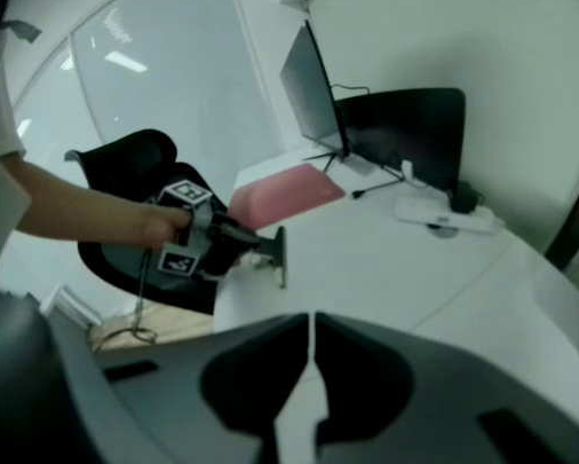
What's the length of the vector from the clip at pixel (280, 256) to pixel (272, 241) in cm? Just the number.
4.6

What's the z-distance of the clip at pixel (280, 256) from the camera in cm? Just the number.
34.7

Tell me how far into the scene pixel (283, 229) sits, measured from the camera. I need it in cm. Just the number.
42.0

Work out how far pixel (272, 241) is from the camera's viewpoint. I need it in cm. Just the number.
37.8

